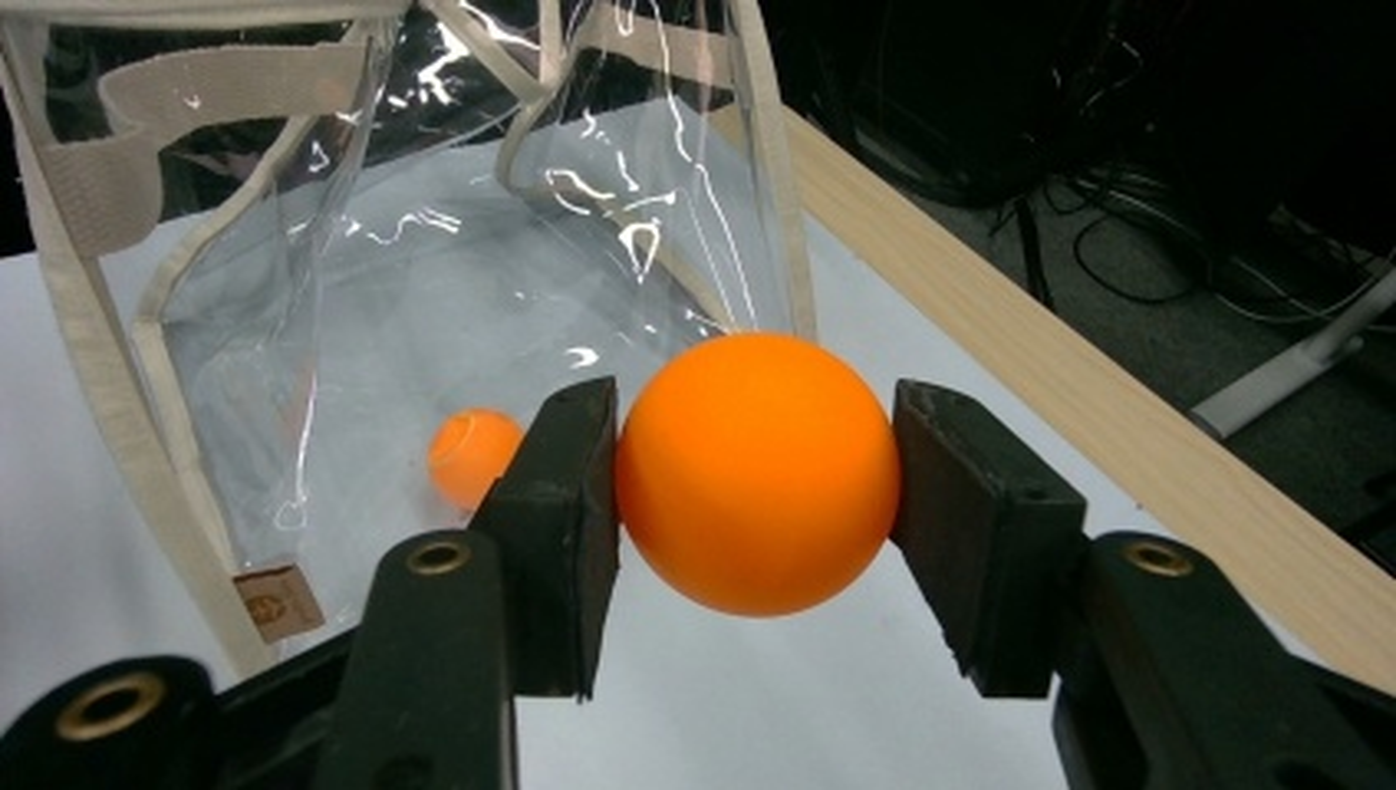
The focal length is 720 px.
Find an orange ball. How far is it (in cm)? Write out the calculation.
Position in the image: (479, 439)
Edges: (441, 491), (499, 411)
Size in the image = √((499 - 441)² + (491 - 411)²) = 99 px
Physical size ≈ 3.8 cm
Distance = focal length · physical size / size in the image = 720 · 3.8 / 99 = 27.6 cm
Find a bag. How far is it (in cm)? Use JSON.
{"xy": [400, 212], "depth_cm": 40.4}
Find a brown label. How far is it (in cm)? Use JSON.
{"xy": [284, 610], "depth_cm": 22.6}
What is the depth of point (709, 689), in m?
0.26
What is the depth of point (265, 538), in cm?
28.1
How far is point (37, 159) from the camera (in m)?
0.15
